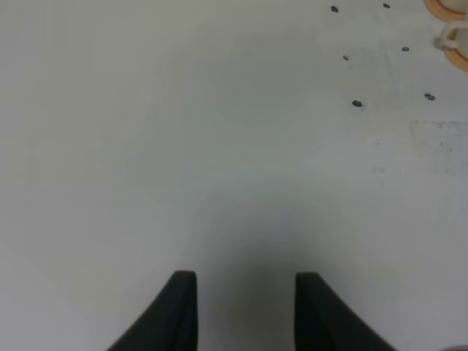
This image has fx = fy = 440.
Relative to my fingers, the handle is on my right.
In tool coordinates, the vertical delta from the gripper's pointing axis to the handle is 2.2 centimetres up.
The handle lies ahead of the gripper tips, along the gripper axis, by 36.1 centimetres.
